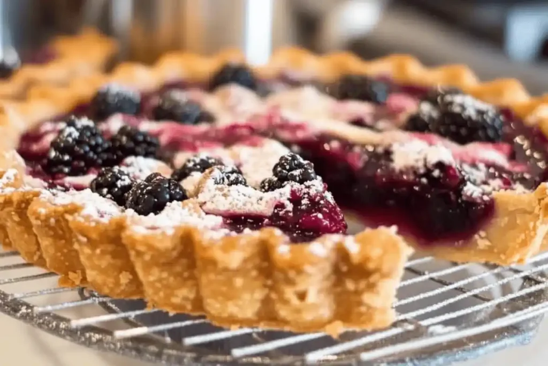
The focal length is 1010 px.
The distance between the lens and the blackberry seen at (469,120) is 37.7 cm.
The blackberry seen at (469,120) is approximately 1.8 cm in width.
